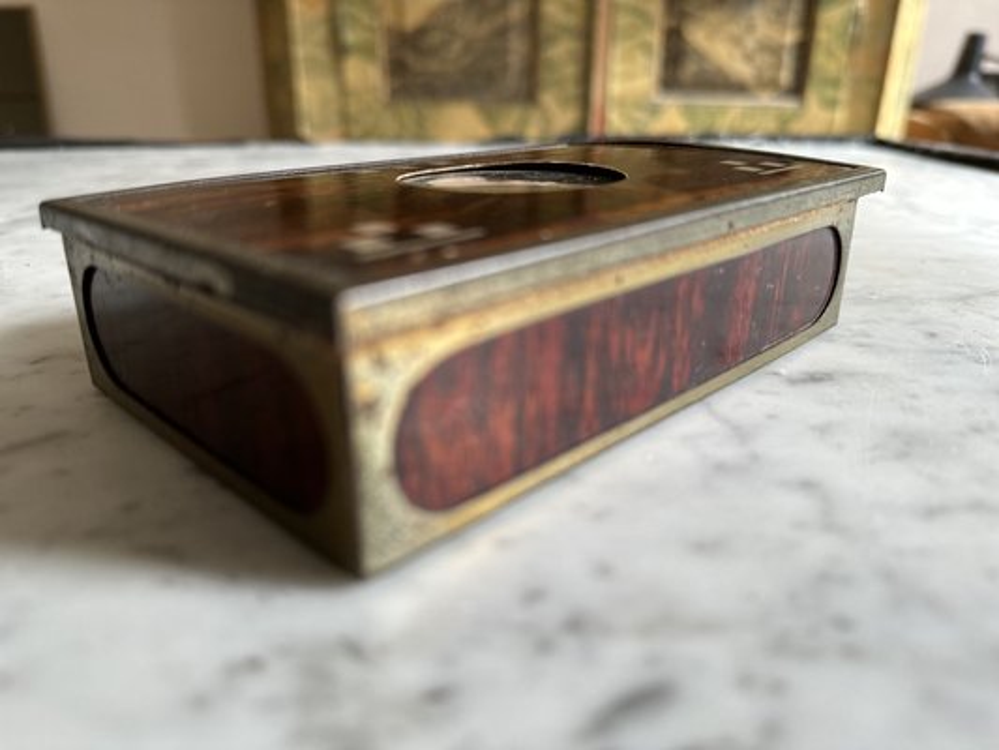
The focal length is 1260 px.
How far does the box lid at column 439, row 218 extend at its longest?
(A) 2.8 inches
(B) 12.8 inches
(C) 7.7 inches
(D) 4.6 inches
D

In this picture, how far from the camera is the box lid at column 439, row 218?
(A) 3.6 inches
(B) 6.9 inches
B

